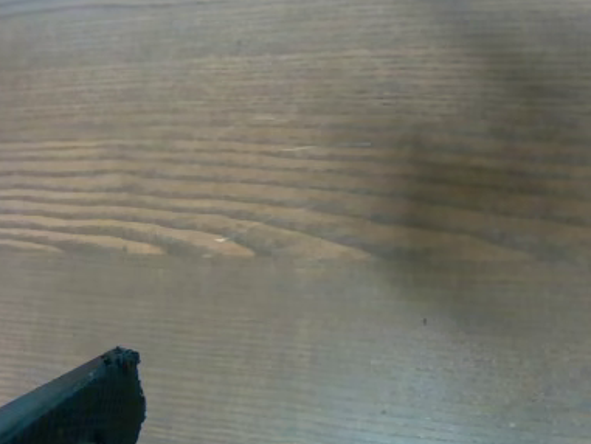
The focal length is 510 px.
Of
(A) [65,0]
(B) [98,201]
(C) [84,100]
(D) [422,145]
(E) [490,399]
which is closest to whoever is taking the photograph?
(E) [490,399]

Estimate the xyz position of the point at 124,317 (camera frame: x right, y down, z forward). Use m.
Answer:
(-0.102, 0.058, 0.327)

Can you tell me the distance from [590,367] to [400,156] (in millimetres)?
153

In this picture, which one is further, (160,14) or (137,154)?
(160,14)

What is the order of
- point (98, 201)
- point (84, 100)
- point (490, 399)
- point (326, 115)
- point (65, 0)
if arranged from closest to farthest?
point (490, 399), point (326, 115), point (98, 201), point (84, 100), point (65, 0)

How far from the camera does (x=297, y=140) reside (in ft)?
1.060

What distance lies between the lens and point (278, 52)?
1.141ft

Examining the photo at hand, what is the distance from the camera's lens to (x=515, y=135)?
277 millimetres

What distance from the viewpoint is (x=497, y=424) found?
241 millimetres

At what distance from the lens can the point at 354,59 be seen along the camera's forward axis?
326 mm

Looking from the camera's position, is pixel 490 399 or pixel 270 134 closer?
pixel 490 399

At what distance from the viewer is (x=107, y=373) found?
9.5 centimetres

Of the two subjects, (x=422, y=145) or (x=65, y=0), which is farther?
(x=65, y=0)

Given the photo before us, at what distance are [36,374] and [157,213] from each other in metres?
0.120

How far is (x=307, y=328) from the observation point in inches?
11.31

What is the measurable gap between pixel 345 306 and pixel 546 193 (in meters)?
0.129

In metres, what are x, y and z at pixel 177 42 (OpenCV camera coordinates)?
(-0.084, -0.131, 0.379)

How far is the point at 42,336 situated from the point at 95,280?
46 mm

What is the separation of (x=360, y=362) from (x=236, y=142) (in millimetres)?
161

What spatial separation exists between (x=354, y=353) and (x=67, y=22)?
1.128 feet

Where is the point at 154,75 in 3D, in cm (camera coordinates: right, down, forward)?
(-10.0, -10.6, 37.7)

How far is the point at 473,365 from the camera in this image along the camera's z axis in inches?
9.92

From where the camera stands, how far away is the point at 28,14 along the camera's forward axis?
0.438 meters
